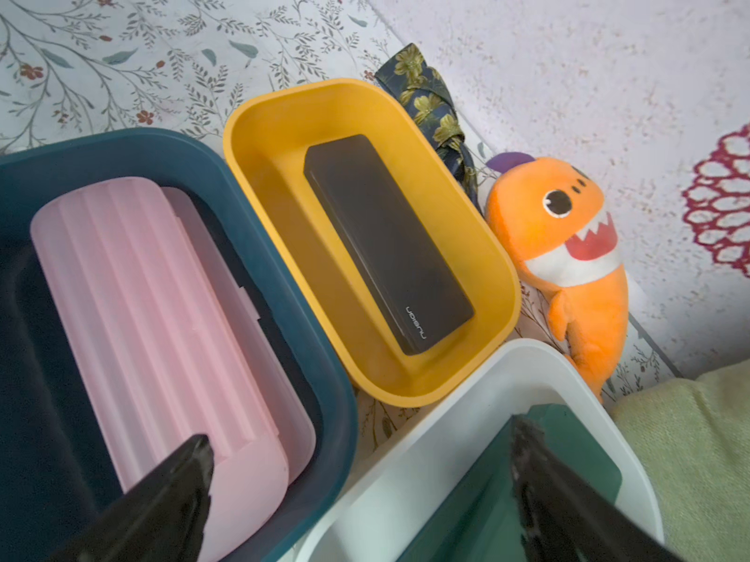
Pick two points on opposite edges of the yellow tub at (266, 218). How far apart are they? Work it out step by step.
True span ≈ 24.9 cm
Edge pixels: (298, 86), (465, 379)
Span in pixels = √((465 − 298)² + (379 − 86)²) = 337 px
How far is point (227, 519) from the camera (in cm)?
16.0
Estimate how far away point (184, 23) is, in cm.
33.7
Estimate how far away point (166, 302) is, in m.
0.189
